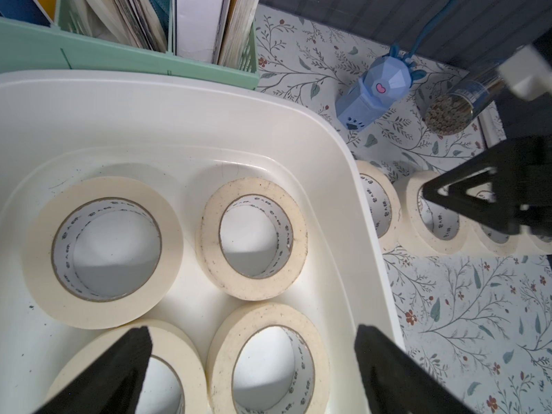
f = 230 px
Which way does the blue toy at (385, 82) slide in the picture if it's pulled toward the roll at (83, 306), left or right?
left
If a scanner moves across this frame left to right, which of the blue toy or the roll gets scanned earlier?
the roll
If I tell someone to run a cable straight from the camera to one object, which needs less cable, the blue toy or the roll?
the roll
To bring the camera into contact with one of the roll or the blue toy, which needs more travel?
the blue toy
